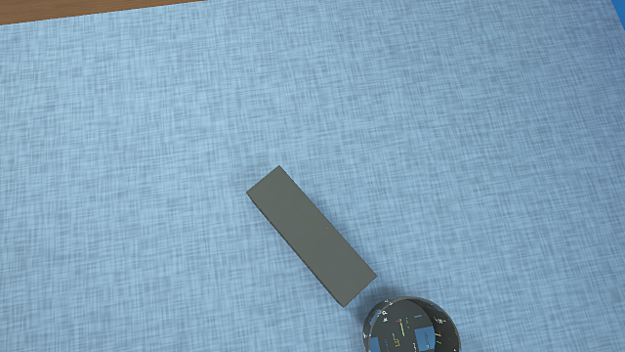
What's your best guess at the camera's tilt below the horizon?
Roughly 75 deg.
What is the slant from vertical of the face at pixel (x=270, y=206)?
Roughly 90 deg.
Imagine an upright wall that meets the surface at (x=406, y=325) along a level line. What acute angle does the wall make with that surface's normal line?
Roughly 0 deg.
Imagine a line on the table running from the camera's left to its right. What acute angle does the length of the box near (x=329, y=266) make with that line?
Roughly 49 deg.
